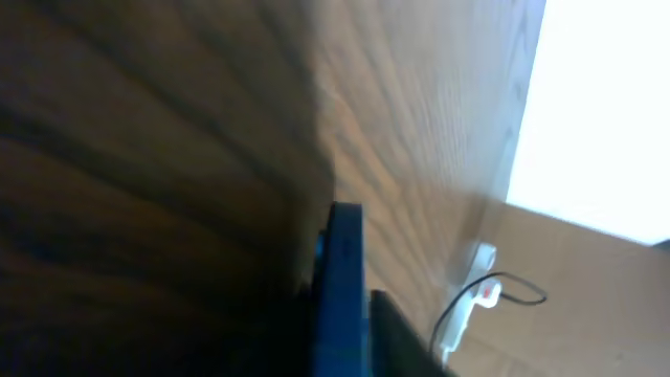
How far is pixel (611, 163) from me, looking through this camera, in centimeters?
59.8 centimeters
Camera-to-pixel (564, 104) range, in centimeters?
50.2 centimeters
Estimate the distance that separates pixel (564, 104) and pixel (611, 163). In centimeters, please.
19.6 centimeters
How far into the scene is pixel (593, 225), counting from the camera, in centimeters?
92.2 centimeters
